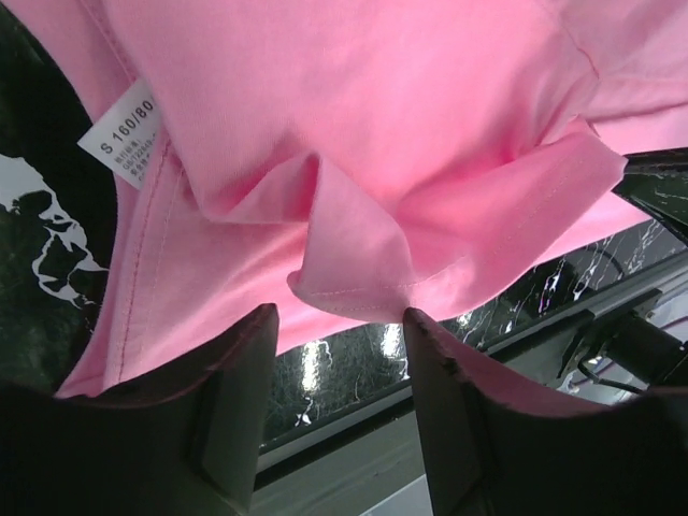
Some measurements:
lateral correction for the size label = Left.
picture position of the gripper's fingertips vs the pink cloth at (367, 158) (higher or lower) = Lower.
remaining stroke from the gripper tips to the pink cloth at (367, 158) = 5 cm.
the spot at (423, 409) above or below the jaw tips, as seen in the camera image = Below.
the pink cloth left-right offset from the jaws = Right by 1 cm.
